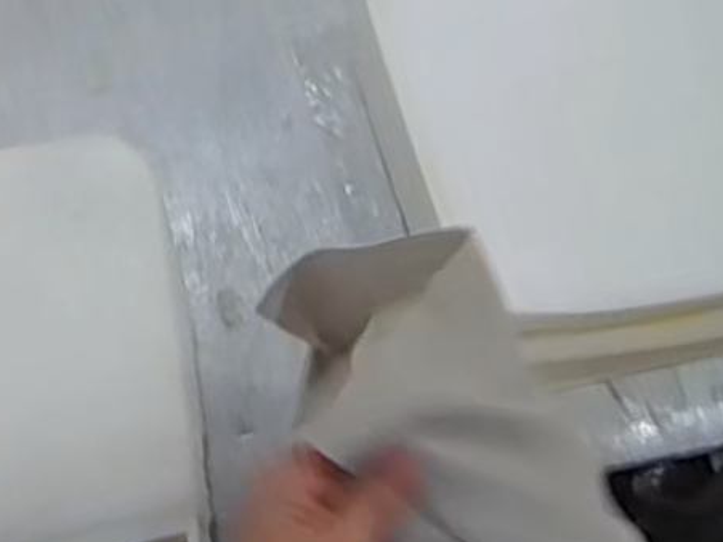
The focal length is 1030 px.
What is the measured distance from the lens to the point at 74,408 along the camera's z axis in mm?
843

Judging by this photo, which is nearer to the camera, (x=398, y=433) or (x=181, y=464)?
(x=398, y=433)

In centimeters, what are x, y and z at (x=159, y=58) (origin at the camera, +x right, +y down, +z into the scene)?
(-21.9, -23.1, 110.2)

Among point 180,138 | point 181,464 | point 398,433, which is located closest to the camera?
point 398,433

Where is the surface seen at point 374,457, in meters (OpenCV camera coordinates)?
(0.005, 0.085, 0.476)

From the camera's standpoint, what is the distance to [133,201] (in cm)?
93.9

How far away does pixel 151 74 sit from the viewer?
1.09 meters

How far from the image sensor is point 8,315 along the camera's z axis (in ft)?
2.88

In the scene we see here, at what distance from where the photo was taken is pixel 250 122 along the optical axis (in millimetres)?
1072

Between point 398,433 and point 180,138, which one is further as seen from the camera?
point 180,138

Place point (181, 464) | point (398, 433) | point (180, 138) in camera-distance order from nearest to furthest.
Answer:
1. point (398, 433)
2. point (181, 464)
3. point (180, 138)

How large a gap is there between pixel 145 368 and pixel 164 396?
31 mm

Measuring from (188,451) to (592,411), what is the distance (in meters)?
0.36

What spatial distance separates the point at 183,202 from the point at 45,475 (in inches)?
12.61

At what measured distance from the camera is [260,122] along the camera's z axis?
1.07 metres

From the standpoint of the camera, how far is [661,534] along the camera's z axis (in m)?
1.41

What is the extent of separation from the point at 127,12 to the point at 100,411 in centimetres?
50.0

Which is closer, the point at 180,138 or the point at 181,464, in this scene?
the point at 181,464

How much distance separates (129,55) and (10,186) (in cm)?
23.7

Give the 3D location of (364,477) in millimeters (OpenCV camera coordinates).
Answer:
(0, 93, 471)

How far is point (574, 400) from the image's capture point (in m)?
0.95

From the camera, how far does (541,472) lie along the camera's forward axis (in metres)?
0.53

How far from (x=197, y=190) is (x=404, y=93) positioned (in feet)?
0.76
